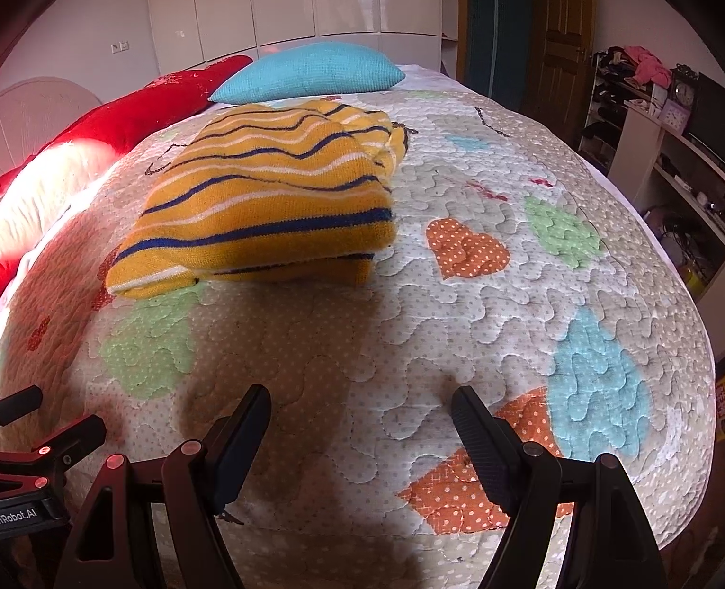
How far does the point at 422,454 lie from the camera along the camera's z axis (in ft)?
0.346

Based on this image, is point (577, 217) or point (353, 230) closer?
point (353, 230)

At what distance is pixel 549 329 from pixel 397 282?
92 millimetres

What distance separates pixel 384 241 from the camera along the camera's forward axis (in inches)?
4.85

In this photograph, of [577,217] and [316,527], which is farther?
[577,217]

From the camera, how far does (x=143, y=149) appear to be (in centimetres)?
45.9

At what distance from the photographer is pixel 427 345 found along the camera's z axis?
13.7 centimetres

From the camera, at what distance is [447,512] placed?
9.0 centimetres

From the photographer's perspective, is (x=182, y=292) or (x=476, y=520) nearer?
(x=476, y=520)

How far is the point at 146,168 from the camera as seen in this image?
15.10 inches

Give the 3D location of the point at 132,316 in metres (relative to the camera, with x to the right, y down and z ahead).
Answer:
(-0.160, 0.013, 0.156)

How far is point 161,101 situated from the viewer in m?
0.533

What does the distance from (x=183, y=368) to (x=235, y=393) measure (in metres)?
0.037

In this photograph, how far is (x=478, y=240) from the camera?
0.185 metres

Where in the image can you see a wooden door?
(560, 46)

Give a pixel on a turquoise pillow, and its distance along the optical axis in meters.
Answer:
(308, 72), 0.483 meters

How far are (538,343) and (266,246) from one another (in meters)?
0.144

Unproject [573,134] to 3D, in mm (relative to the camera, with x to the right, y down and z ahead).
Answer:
(1709, -1335, 1639)

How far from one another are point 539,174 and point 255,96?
1.933ft
